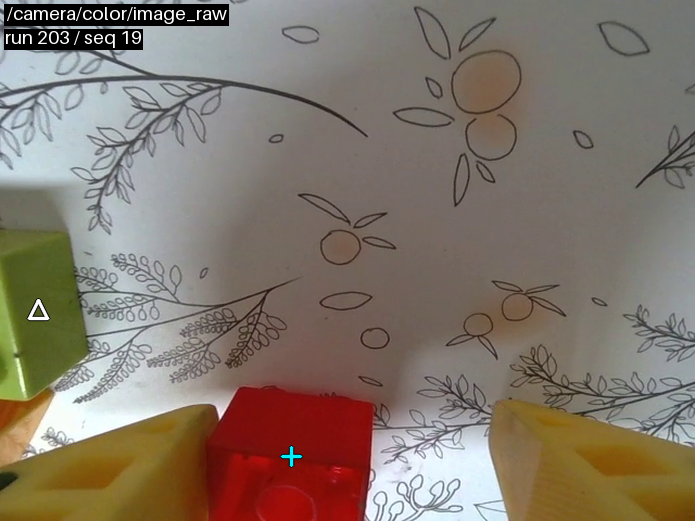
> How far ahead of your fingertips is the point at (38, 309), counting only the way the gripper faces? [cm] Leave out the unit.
0.8
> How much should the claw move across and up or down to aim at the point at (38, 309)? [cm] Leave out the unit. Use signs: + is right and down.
(-6.8, -2.4)
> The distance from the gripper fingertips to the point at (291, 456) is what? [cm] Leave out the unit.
1.7
